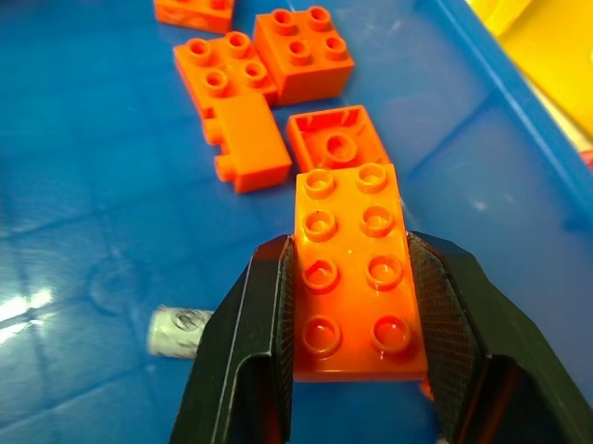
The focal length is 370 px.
distance camera the point at (23, 189)
Tell me briefly.
Answer: It's roughly 12.0 centimetres from the lens.
how far is it the point at (296, 227) to the point at (21, 250)
Tell me briefly.
Answer: Straight line: 8.6 centimetres.
Can you tell how far the point at (372, 294) is from the camera? Tell me briefly.
Answer: Roughly 9.1 centimetres.
Report the depth value at the point at (283, 94). Tell me briefly.
Answer: Maybe 14.8 centimetres.
Distance, the point at (23, 189) to the point at (372, 294)? Tell me briefly.
Answer: Roughly 11.7 centimetres.
How much distance lies between the point at (186, 195) and the point at (451, 24), point to point? Tell me briefly.
Answer: I get 15.0 centimetres.
